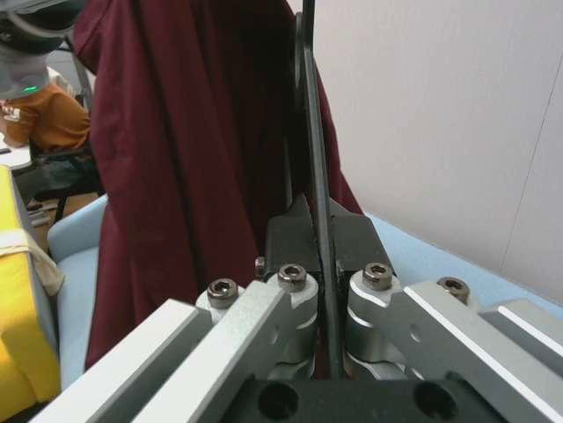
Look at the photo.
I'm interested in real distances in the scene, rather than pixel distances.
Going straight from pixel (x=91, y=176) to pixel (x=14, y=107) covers 1.3 feet.
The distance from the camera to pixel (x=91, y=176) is 5.3 feet.
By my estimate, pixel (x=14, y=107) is 4.7 feet from the camera.
